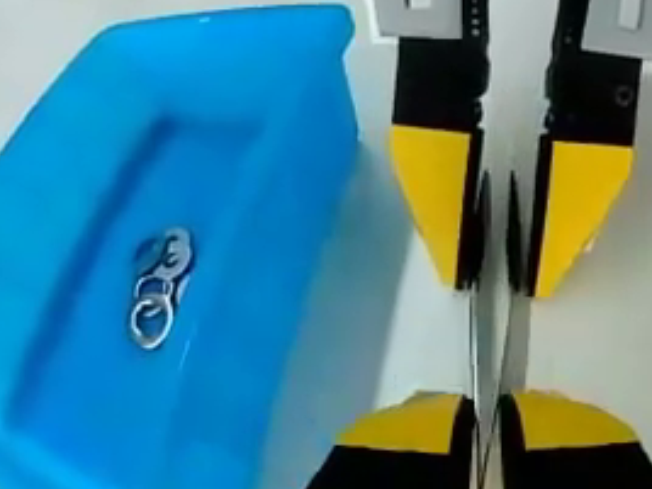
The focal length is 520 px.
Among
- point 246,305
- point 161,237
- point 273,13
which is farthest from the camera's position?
point 161,237

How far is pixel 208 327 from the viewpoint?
10.7 cm

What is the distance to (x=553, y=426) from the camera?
0.085 meters

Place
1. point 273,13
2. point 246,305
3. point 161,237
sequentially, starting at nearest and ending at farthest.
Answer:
point 246,305 < point 273,13 < point 161,237

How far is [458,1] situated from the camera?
0.355ft

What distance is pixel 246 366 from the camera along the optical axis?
12.5 centimetres

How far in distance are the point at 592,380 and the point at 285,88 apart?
0.472ft

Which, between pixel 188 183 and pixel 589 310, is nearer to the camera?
pixel 589 310

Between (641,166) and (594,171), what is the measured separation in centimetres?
6.1

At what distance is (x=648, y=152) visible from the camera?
15.3 cm

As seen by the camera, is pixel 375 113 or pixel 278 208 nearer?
pixel 278 208

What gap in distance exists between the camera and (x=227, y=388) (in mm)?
116

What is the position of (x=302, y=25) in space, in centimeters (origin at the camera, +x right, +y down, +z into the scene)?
(-1.0, -7.1, 16.1)

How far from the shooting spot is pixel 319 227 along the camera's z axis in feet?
0.535

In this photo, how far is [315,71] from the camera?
0.144 m

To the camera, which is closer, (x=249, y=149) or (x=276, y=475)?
(x=276, y=475)

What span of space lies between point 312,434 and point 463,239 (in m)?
0.067

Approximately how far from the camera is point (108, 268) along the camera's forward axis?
185 millimetres

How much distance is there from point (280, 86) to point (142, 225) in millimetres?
76

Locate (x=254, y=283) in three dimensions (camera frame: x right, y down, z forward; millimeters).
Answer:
(-18, 10, 126)

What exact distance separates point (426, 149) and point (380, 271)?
47 mm

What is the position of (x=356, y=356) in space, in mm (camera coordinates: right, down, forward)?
(7, 31, 143)

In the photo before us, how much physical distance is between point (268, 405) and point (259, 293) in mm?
32
